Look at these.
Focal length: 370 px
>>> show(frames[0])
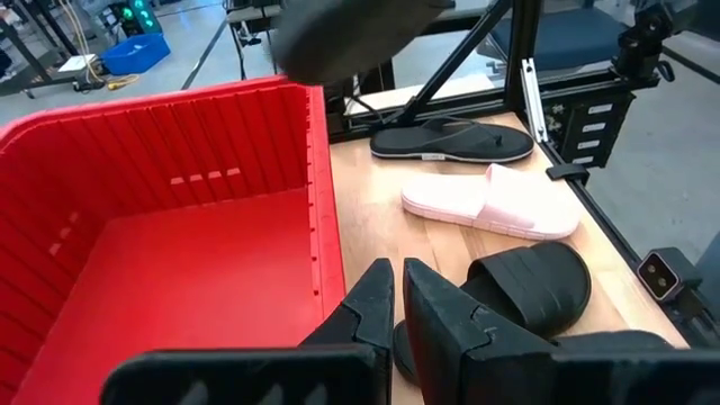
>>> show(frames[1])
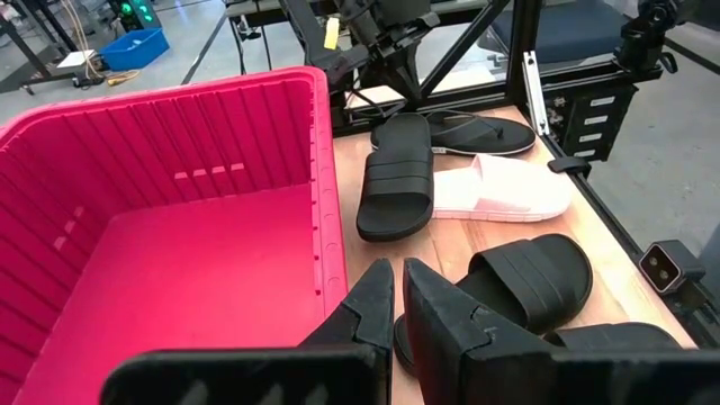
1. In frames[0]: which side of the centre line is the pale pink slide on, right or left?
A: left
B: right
B: right
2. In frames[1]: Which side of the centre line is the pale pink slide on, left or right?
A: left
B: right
B: right
